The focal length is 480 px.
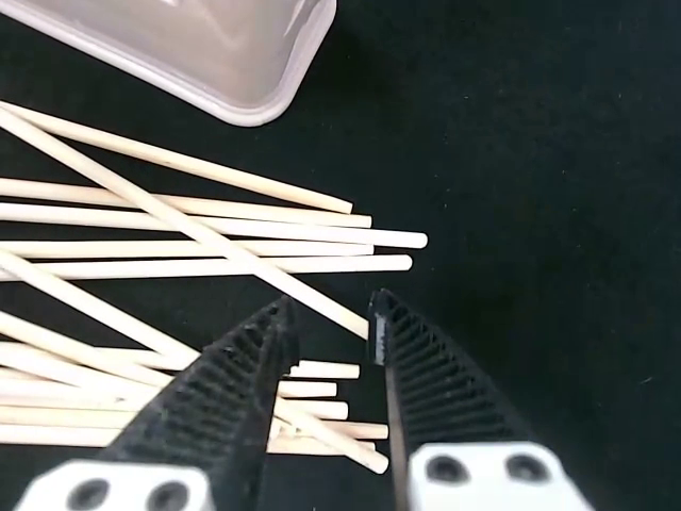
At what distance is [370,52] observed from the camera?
0.617 ft

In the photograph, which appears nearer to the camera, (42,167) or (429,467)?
(429,467)

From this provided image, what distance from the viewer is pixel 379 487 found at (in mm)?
165

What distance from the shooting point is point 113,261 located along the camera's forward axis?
0.17 metres

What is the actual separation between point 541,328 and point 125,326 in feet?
0.48

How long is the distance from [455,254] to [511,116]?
0.198 ft

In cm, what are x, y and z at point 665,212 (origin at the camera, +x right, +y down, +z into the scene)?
(13.2, -1.5, 19.3)

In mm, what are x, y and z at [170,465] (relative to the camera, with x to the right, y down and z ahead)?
(-27, 35, 79)

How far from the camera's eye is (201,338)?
165 millimetres

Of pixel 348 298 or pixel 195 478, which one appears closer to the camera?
pixel 195 478

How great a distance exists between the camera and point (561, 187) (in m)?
0.19

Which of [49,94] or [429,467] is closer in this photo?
[429,467]

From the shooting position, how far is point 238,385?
0.10 meters

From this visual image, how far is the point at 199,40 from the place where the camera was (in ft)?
0.45

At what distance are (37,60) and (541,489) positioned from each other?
198 mm

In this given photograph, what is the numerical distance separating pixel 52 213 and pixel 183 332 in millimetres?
59

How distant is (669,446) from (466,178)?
12.7cm

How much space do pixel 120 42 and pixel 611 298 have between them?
200 millimetres

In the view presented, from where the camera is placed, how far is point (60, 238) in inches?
6.45

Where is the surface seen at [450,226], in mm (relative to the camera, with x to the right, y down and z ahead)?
(44, -9, 181)

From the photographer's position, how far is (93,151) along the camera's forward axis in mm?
169
